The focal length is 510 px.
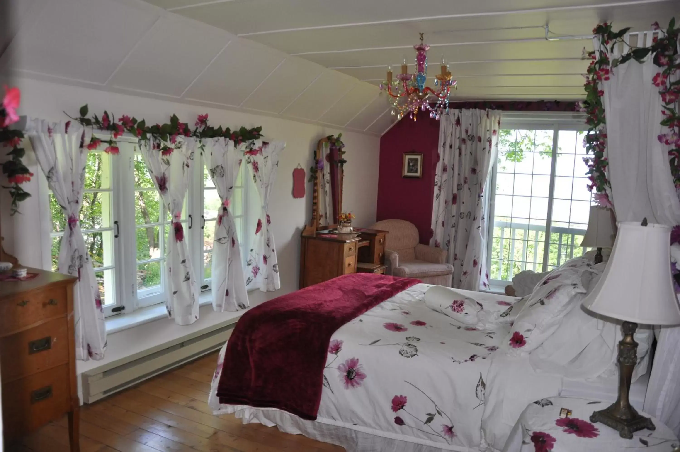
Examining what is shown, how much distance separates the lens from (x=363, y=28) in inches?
122

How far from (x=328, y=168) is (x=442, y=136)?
157 cm

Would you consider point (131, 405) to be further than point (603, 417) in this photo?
Yes

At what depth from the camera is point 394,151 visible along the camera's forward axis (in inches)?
261

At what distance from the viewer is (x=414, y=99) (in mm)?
3412

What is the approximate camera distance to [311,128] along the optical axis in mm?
5305

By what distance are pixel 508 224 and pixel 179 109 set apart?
4121 mm

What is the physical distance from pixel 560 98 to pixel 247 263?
382 cm

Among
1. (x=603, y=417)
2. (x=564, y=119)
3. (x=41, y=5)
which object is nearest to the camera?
(x=603, y=417)

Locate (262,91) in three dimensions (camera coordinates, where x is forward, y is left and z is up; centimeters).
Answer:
(421, 64, 112)

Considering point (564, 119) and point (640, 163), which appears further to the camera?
point (564, 119)

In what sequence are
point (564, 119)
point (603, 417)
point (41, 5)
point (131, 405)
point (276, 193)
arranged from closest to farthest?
point (603, 417) → point (41, 5) → point (131, 405) → point (276, 193) → point (564, 119)

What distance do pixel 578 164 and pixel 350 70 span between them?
303 centimetres

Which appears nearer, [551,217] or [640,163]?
[640,163]

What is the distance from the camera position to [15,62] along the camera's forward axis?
105 inches

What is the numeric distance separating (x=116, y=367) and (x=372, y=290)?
1807mm

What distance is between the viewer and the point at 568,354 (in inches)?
96.0

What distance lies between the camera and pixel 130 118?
333cm

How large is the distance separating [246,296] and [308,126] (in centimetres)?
195

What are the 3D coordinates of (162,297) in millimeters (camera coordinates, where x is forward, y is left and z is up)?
(3965, 1386, -556)

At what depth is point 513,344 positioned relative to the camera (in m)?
2.52

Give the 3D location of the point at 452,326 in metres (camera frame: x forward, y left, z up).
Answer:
(2.98, -0.66, -0.59)

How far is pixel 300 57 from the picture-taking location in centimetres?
403
